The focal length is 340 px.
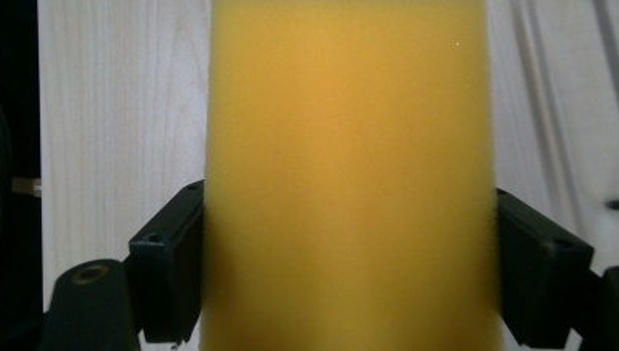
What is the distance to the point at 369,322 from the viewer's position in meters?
0.07

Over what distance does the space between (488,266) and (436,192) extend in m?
0.02

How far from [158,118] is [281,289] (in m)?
0.11

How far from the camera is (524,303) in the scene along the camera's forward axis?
0.230 ft

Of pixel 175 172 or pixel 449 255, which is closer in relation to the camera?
pixel 449 255

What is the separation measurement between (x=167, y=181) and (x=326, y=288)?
0.10 meters

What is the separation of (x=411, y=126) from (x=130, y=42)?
14.5 cm

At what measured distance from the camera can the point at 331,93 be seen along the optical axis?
0.07 m

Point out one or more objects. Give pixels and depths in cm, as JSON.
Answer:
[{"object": "yellow sponge", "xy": [348, 173], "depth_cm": 7.2}]

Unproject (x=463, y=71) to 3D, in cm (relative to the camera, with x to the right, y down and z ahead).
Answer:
(3.4, -2.3, 7.4)

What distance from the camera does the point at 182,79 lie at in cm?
15.2

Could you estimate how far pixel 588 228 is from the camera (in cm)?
13.6

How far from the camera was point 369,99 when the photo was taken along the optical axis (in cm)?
7.3

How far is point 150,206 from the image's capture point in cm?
14.6

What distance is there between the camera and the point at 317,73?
73mm

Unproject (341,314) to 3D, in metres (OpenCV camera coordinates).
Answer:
(0.007, 0.030, 0.071)

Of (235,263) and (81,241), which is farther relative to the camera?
(81,241)

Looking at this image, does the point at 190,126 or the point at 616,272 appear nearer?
the point at 616,272
